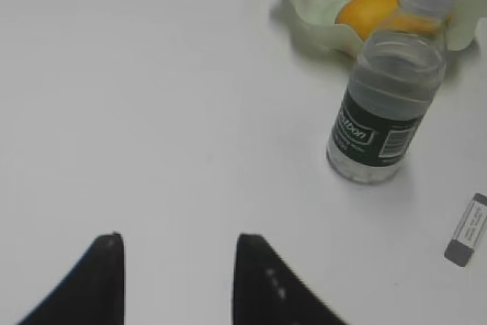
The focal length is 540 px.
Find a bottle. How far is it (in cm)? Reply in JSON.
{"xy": [396, 78], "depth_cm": 36.5}
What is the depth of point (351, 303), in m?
0.37
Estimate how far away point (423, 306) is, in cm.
36.9
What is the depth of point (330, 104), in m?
0.50
